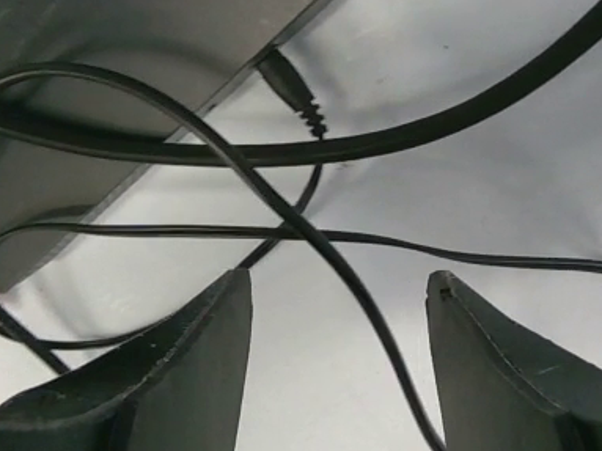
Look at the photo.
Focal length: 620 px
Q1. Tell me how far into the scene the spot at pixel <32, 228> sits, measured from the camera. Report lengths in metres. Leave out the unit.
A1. 0.204

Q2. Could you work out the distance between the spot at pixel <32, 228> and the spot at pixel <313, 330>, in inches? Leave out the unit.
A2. 3.9

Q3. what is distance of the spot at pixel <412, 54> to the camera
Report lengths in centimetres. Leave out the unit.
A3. 16.5

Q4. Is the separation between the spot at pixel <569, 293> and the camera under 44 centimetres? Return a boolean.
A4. true

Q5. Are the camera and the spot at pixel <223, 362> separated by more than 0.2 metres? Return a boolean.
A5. false

